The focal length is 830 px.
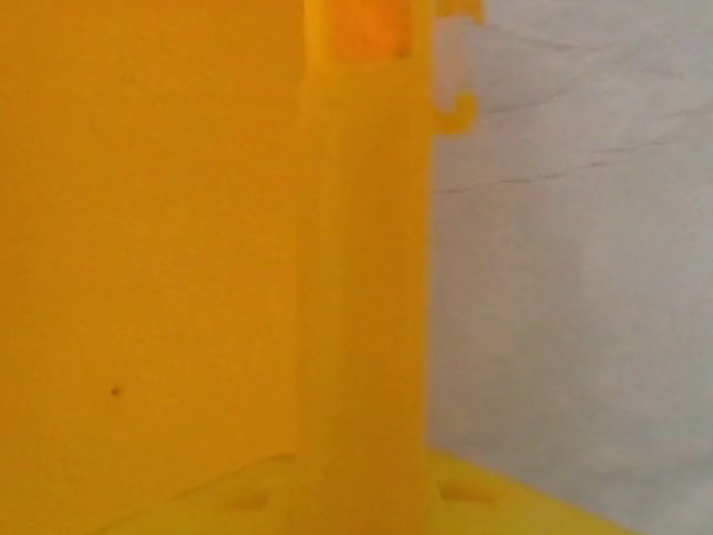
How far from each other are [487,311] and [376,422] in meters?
0.098

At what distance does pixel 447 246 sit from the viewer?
6.20 inches

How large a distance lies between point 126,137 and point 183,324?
36 mm

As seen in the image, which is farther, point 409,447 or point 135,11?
point 135,11

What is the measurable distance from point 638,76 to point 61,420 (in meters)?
0.126

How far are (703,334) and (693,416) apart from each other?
0.016 metres

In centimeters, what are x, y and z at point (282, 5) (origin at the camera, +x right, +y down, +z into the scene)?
(-1.3, -4.7, 14.4)

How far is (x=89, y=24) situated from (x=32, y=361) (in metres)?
0.065

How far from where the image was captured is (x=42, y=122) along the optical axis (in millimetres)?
151

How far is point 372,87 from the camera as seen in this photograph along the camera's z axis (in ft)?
0.196

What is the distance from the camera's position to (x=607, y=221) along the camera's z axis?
0.154 m

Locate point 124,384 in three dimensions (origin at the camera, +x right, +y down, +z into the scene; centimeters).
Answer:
(-4.4, 2.2, 15.7)

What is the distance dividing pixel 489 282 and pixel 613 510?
4.9 centimetres

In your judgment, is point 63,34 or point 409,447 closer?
point 409,447

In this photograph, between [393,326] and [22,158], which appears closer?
[393,326]

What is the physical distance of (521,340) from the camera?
15.9cm

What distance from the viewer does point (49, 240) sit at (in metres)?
0.154

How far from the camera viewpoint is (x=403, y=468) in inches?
2.51

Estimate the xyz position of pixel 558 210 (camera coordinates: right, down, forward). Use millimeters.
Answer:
(38, -11, 154)

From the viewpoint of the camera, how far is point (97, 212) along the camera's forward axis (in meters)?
0.153

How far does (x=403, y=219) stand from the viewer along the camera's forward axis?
6.1 centimetres
